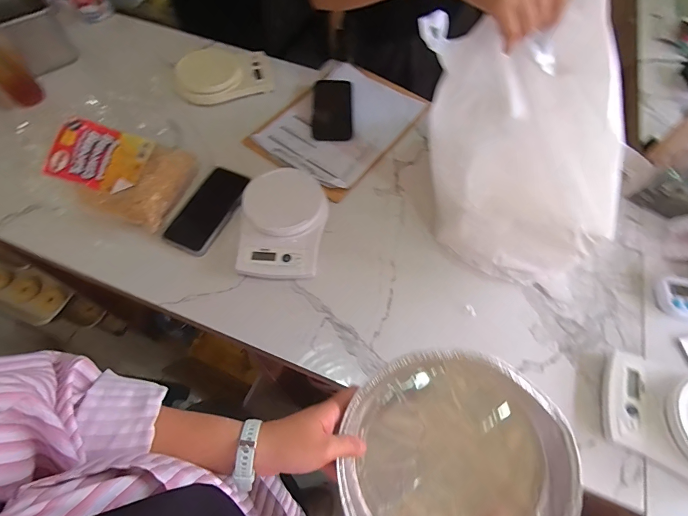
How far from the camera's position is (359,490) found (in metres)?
0.37

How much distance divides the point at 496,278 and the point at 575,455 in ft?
0.88

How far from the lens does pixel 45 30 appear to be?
2.275 feet

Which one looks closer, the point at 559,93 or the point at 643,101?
the point at 559,93

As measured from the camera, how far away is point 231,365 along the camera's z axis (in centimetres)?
101.2

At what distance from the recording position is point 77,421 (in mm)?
291

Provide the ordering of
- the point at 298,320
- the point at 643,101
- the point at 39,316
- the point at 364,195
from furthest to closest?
the point at 39,316
the point at 643,101
the point at 364,195
the point at 298,320

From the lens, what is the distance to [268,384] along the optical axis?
78.6 centimetres

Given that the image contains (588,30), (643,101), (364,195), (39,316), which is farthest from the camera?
(39,316)

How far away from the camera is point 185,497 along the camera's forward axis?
193mm

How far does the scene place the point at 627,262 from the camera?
0.57m

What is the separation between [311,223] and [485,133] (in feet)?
0.90

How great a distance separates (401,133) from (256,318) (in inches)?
17.66

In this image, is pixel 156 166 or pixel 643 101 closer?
pixel 156 166

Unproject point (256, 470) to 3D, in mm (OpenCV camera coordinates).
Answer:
(-79, 192, 318)

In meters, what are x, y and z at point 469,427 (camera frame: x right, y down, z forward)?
(0.137, 0.184, 0.382)

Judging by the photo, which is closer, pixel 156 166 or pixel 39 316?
pixel 156 166

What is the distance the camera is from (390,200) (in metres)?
0.62

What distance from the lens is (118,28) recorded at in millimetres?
819

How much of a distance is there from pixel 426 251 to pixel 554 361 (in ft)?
0.78

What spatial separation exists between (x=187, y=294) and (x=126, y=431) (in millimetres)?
248

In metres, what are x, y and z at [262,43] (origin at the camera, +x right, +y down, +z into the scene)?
(-0.305, -0.802, 1.316)

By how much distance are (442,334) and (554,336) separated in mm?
164
